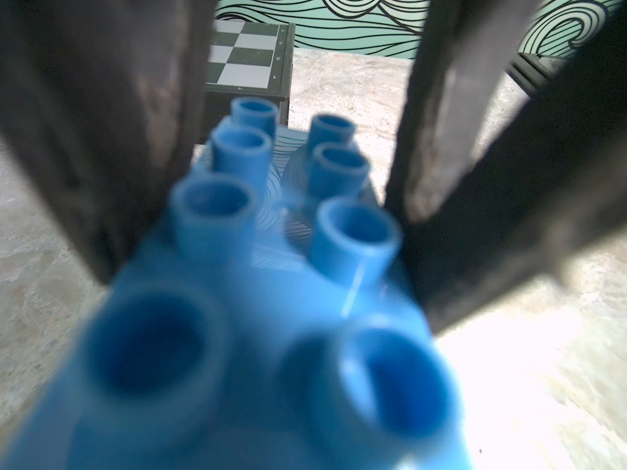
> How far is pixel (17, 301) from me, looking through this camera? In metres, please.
The camera is 0.117 m from pixel (17, 301).
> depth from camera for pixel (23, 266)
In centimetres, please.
Around 12.8 cm.
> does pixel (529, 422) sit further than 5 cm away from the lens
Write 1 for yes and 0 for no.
1
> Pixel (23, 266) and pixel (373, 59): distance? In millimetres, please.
About 401 mm, straight-line.
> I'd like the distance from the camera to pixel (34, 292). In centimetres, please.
Looks like 12.1 cm.
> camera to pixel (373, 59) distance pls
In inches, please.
About 14.3 in.
